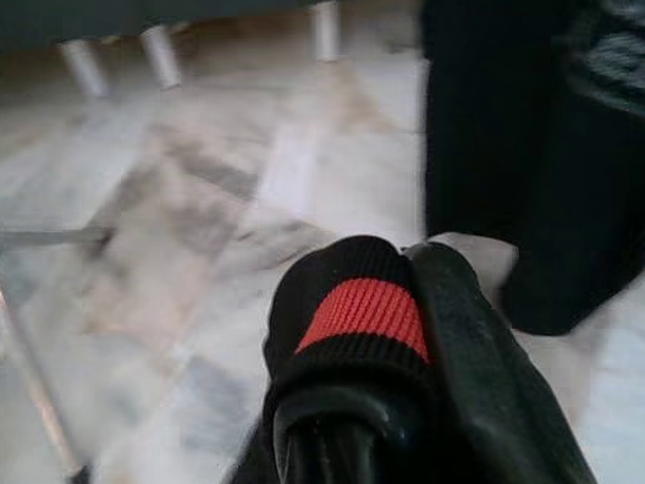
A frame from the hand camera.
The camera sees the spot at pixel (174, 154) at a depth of 1050 mm.
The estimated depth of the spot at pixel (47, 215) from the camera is 985 mm.
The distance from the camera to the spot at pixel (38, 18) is 918 mm.
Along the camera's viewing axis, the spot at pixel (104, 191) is 1010 mm out.
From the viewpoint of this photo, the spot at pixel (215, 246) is 909 mm away.
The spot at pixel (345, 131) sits 1043 mm from the camera.
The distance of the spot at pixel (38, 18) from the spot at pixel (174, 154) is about 353 mm.
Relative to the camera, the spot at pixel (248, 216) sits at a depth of 939 mm.
